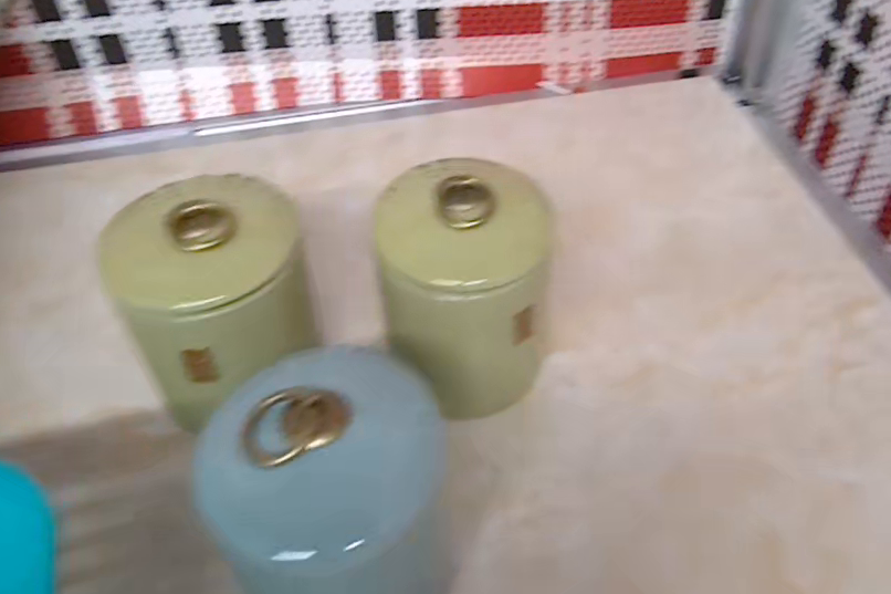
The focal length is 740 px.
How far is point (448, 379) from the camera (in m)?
0.336
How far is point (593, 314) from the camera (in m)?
0.415
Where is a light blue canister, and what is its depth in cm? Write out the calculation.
Position in the image: (322, 445)
Edge pixels: (200, 516), (437, 500)
Apparent span = √((437 - 200)² + (516 - 500)²) = 238 px
True span ≈ 7.4 cm
Depth = focal length · true span / apparent span = 740 · 7.4 / 238 = 23.0 cm
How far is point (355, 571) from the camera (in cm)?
22.8
